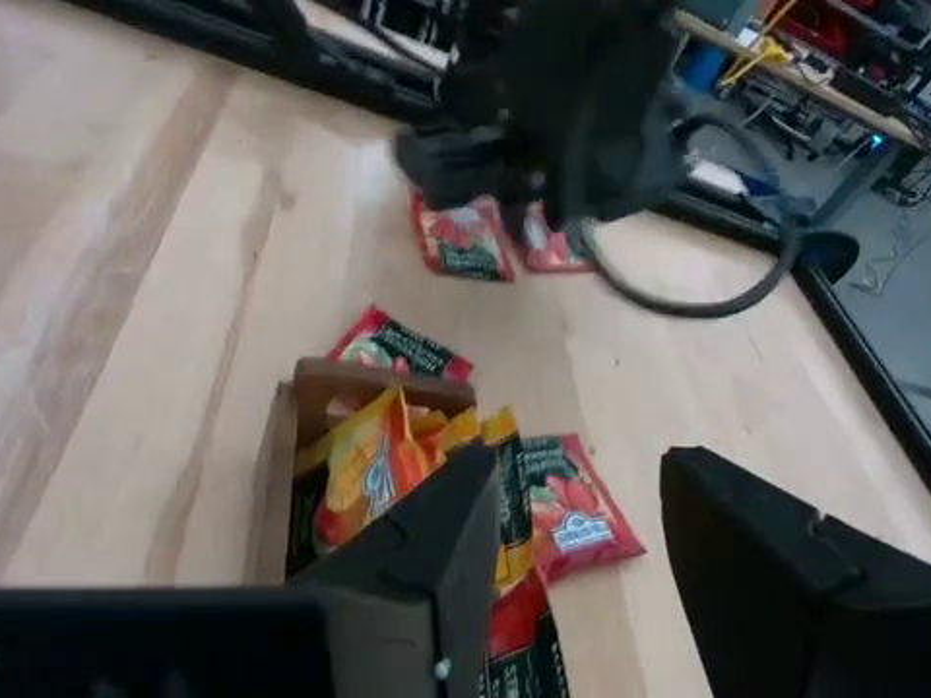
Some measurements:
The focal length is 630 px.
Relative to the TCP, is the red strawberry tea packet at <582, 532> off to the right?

yes

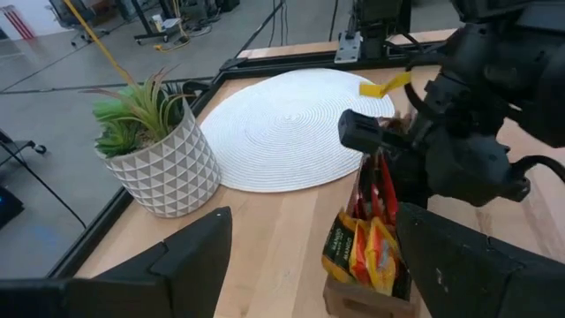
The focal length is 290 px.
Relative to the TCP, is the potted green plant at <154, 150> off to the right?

no

